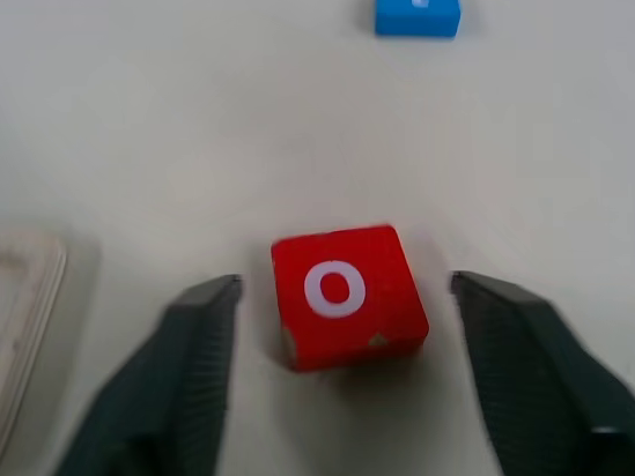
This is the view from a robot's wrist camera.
What distance is the red block at (348, 296) from the camera at?
(1) 4 inches
(2) 6 inches
=> 1
Depth to the blue block at (416, 5), please.
(1) 2 inches
(2) 7 inches
(3) 1 inch
(4) 4 inches
=> 2
Distance of the spot at (264, 248) from the lens?
(1) 13 inches
(2) 8 inches
(3) 5 inches
=> 3
Need the closer of the spot at (229, 268) and the spot at (20, 366) to the camera.
(1) the spot at (229, 268)
(2) the spot at (20, 366)
=> 2
Give the depth of the spot at (333, 379) relative to the camera.
(1) 8 inches
(2) 4 inches
=> 2
Which object lies further away from the lens, the spot at (394, 417) or the spot at (224, 259)?
(1) the spot at (224, 259)
(2) the spot at (394, 417)
=> 1
the depth at the spot at (327, 290)?
(1) 4 inches
(2) 9 inches
=> 1
